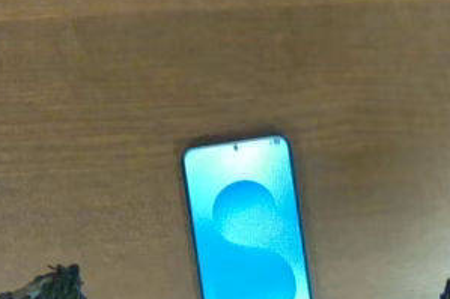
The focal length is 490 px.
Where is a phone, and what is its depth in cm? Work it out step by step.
Pixel: (241, 182)
Opposite edges: (196, 262), (305, 246)
Span in pixels = √((305 − 196)² + (262 − 246)²) = 110 px
Real span ≈ 7.5 cm
Distance = focal length × real span / span in pixels = 490 × 7.5 / 110 = 33.4 cm
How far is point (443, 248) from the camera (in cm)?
36.7
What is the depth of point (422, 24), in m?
0.37
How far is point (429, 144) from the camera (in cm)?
36.7
